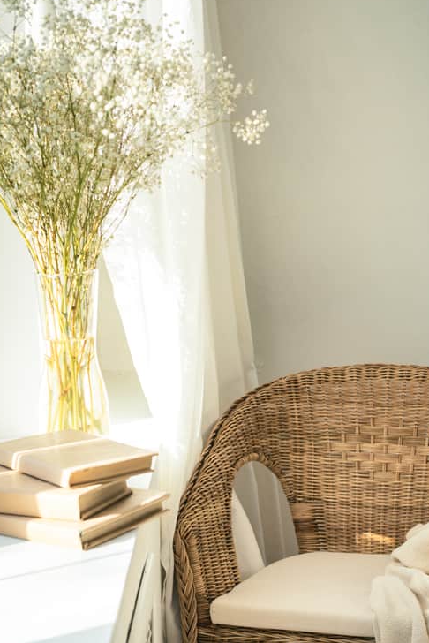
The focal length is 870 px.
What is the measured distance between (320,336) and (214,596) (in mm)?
1028

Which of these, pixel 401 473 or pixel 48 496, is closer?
pixel 48 496

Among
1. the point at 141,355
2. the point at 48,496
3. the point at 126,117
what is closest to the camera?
the point at 48,496

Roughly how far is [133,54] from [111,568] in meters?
0.79

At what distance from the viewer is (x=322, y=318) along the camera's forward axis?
251 centimetres

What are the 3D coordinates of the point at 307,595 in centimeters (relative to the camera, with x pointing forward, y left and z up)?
(165, -18, -52)

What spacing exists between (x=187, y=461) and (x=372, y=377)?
1.77 ft

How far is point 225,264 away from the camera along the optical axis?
2.17m

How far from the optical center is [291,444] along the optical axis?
6.75ft

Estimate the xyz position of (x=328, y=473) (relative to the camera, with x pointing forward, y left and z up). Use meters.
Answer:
(2.06, -0.27, -0.36)

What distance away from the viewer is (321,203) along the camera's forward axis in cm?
248

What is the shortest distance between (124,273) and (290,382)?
55 centimetres

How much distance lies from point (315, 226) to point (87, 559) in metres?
1.54

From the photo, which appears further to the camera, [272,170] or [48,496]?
[272,170]

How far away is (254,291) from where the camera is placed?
251 centimetres

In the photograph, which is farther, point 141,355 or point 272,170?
point 272,170

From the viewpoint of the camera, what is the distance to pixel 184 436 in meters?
1.75

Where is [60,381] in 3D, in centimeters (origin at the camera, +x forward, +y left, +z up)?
(148, 26, -10)

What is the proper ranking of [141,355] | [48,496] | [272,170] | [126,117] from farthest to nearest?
[272,170] → [141,355] → [126,117] → [48,496]

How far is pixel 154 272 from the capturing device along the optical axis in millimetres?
1709

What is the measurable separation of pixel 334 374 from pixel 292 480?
27 centimetres

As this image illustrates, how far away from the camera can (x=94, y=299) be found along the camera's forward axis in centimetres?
149

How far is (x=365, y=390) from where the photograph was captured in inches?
81.2
